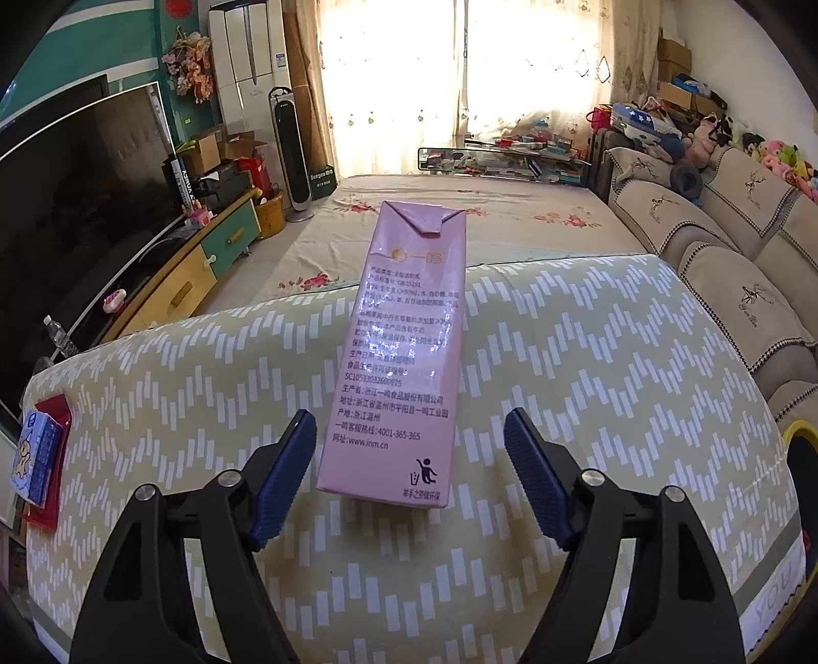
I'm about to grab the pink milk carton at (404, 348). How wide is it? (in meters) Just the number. 0.037
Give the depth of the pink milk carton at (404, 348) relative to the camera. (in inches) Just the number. 4.0
